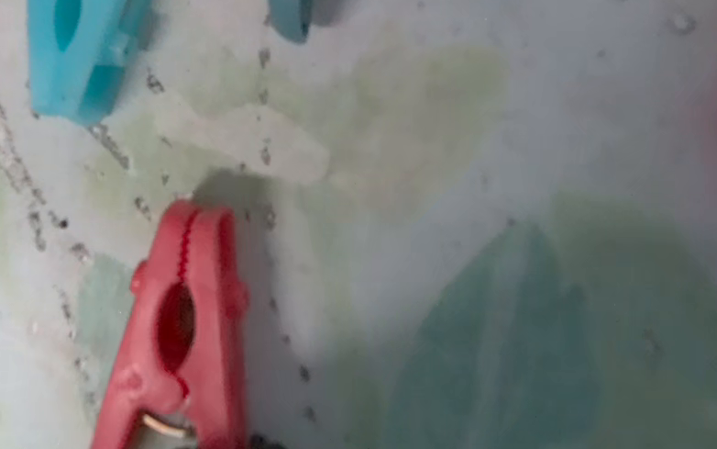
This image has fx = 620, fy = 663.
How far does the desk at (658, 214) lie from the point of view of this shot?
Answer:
9.7 cm
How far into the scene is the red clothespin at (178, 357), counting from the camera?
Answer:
9.2 cm
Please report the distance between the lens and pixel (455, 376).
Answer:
10.2 cm
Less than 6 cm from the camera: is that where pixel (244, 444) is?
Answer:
no
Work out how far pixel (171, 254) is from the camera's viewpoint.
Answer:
8.6 cm
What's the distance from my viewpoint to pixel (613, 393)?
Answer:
10.1 cm
